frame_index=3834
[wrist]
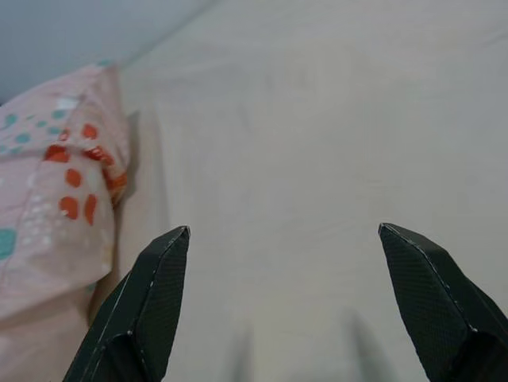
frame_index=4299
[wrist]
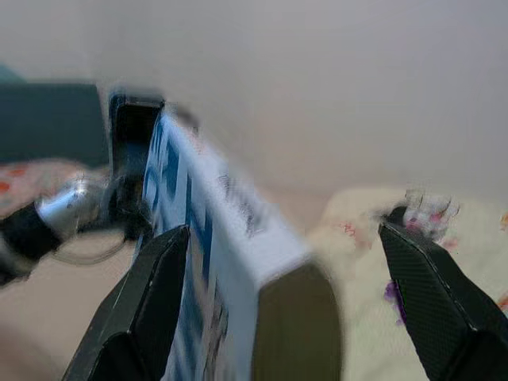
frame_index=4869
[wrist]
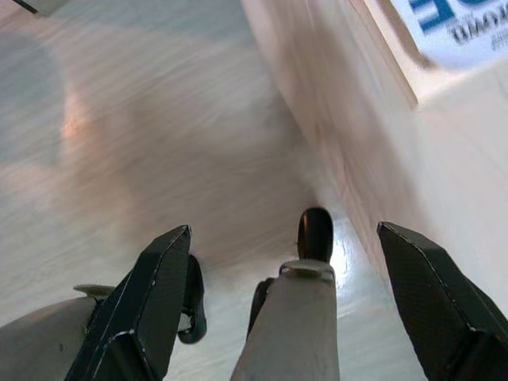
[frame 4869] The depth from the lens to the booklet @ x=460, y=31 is 182 mm.
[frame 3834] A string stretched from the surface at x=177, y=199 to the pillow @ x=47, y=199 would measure 125 mm.
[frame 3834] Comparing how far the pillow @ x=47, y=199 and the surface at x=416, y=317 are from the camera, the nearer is the surface at x=416, y=317.
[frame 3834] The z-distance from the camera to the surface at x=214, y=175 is 338 mm.
